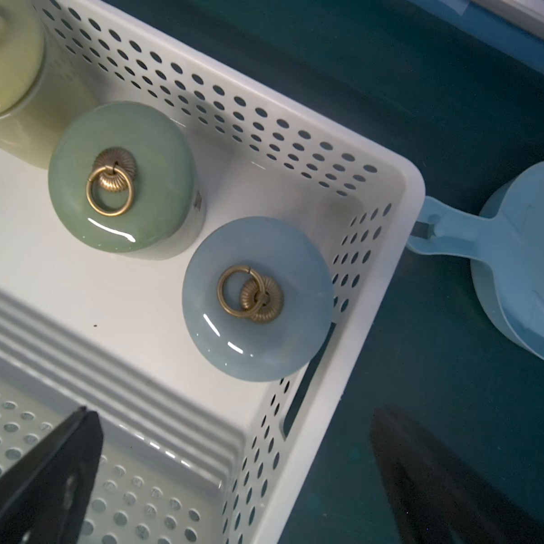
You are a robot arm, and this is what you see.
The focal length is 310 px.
Question: distance left right from fingers to the white basket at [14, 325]? A rough figure will do.
Answer: 0.18 meters to the left

Question: How much reach is still needed along the approach axis to get level with the white basket? A rough figure will do.
Answer: 0.13 meters

